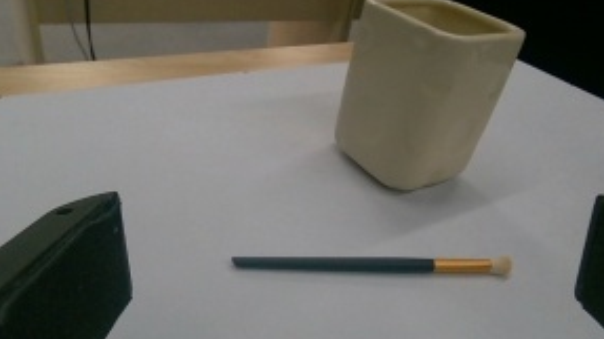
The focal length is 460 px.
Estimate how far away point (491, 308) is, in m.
0.24
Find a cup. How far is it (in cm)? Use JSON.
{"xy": [421, 89], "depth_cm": 26.4}
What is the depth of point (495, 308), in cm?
24.3
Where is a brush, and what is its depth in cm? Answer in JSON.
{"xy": [365, 266], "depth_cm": 24.7}
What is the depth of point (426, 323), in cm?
22.7
